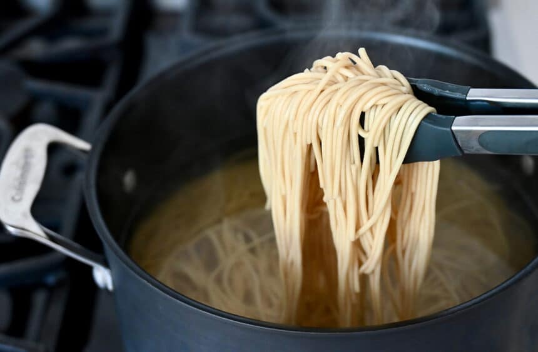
Compute the real length of the bundle of noodles.
a. 13.5 cm b. 19.3 cm
a
Can you estimate how wide the bundle of noodles actually is?
a. 34.3 cm b. 8.6 cm c. 17.1 cm
b
What depth would a depth sensor at the camera report for the bundle of noodles?
a. 11.1 cm b. 50.6 cm c. 107.9 cm d. 23.7 cm
b
